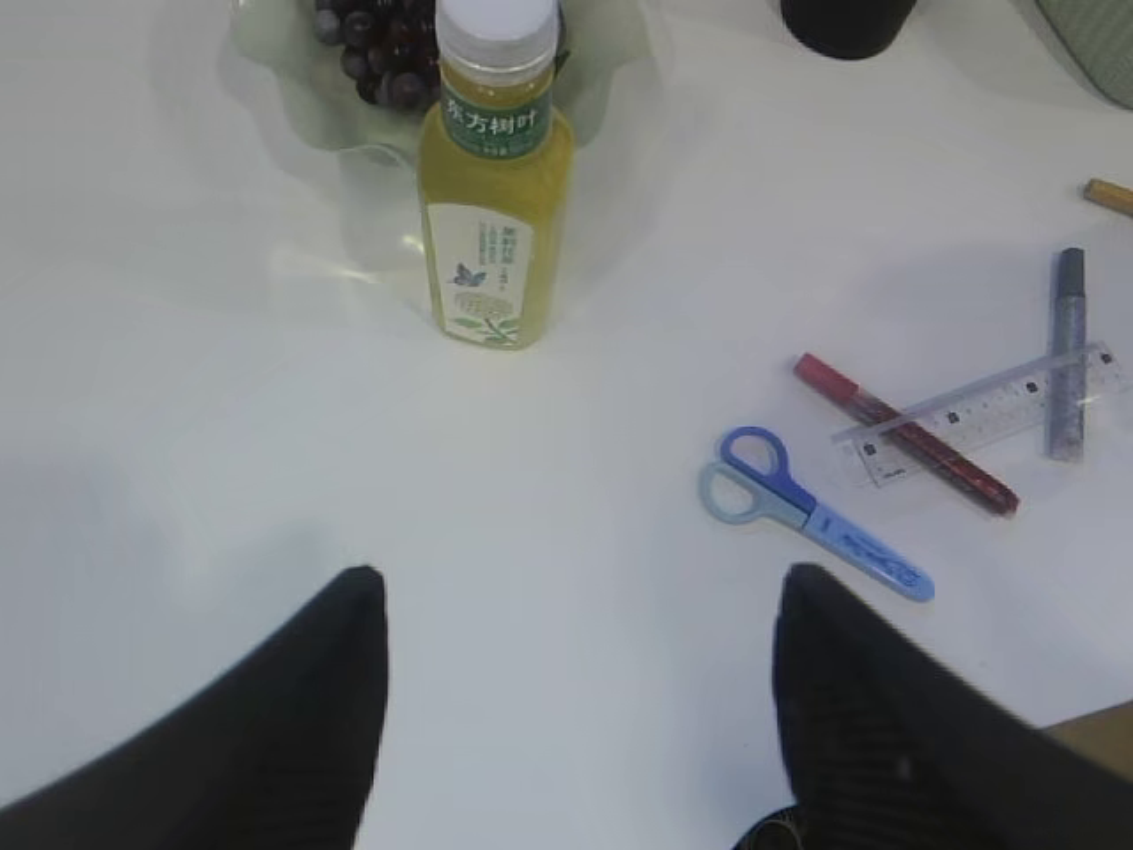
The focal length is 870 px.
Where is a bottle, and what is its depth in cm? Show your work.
Position in the image: (498, 146)
Edges: (418, 174), (569, 174)
Size in pixels = 569 - 418 = 151 px
Physical size ≈ 5.9 cm
Distance = focal length · physical size / size in pixels = 870 · 5.9 / 151 = 34.0 cm
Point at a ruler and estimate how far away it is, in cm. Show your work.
Position in the image: (1001, 406)
Edges: (971, 385), (992, 441)
Size in pixels = √((992 - 971)² + (441 - 385)²) = 60 px
Physical size ≈ 3.2 cm
Distance = focal length · physical size / size in pixels = 870 · 3.2 / 60 = 46.4 cm
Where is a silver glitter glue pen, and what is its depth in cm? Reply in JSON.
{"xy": [1068, 379], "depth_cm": 46.7}
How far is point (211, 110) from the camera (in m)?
0.500
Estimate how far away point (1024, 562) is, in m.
0.440
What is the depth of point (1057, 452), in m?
0.461
